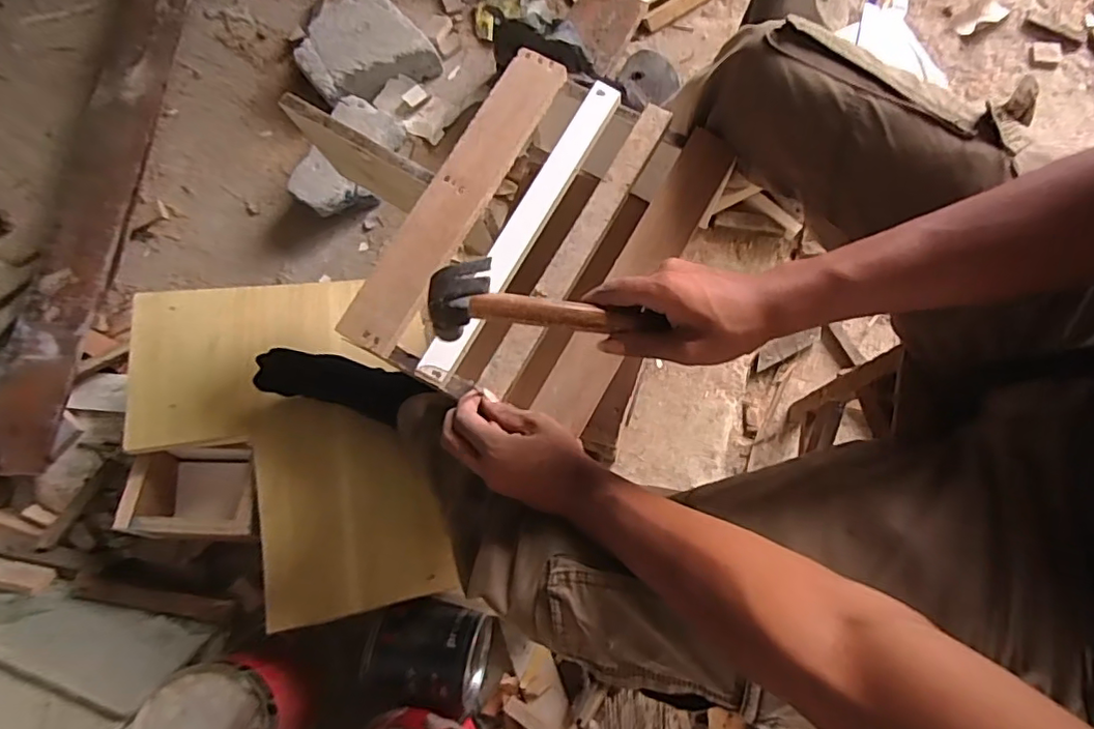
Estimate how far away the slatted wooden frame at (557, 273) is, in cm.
57.3
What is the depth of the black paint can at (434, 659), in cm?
76.4
